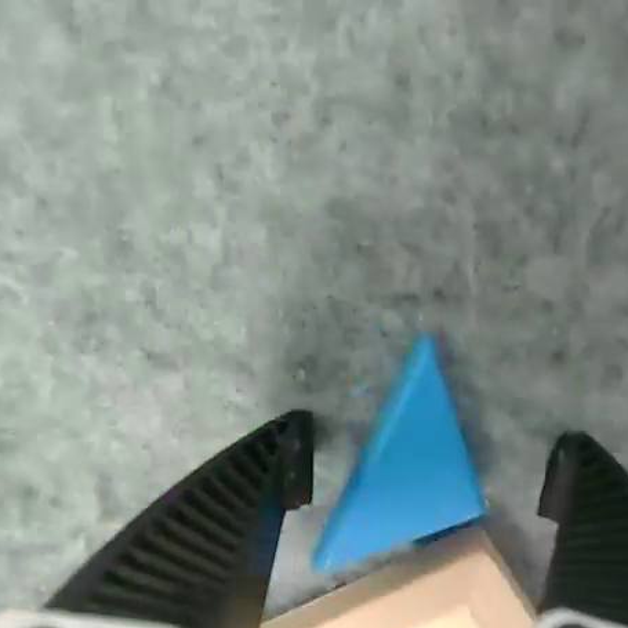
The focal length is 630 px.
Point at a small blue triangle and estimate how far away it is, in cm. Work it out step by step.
Pixel: (405, 463)
Edge pixels: (363, 448), (485, 508)
Apparent size = √((485 − 363)² + (508 − 448)²) = 136 px
Physical size ≈ 2.7 cm
Depth = focal length × physical size ÷ apparent size = 630 × 2.7 ÷ 136 = 12.5 cm
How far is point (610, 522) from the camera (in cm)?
9.6
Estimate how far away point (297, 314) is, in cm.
12.4
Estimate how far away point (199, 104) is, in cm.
11.6
